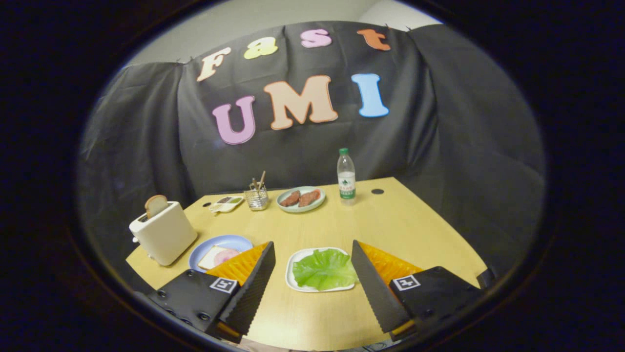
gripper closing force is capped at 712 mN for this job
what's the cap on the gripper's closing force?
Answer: the closing force is capped at 712 mN.
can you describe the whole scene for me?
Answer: a gripper with two jaws reaches over a light wooden table set with lettuce on a white dish, a toaster with bread, plates of food, a jar of utensils and a bottle with a green cap. behind it hangs a black curtain with colorful letters spelling "fast umi".
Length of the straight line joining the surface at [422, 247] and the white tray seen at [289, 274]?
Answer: approx 13.1 inches
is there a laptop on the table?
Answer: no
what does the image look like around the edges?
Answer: dark, with a fisheye-style black border
